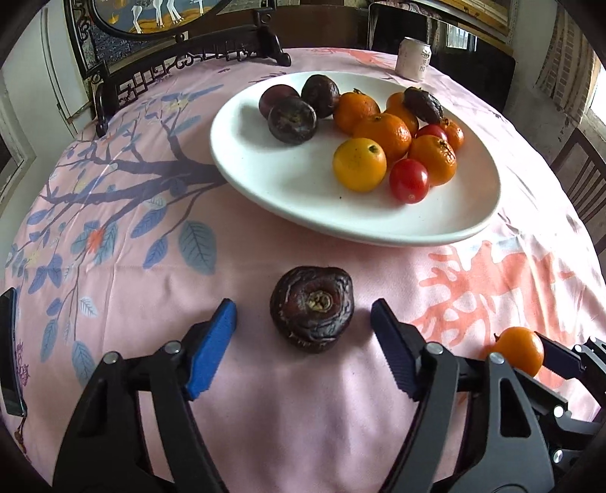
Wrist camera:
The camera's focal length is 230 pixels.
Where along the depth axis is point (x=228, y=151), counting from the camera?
Point (x=228, y=151) sits 15.5 centimeters from the camera.
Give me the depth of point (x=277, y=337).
Point (x=277, y=337) sits 11.3 centimeters from the camera.
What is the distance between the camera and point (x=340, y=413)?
From the viewpoint of this photo, point (x=340, y=413) is 9.1 centimeters away.
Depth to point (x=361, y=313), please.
Measured from the camera, point (x=361, y=313) is 12.0 centimeters away.
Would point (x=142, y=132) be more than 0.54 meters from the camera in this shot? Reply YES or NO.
NO
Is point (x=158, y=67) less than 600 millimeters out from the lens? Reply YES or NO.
YES
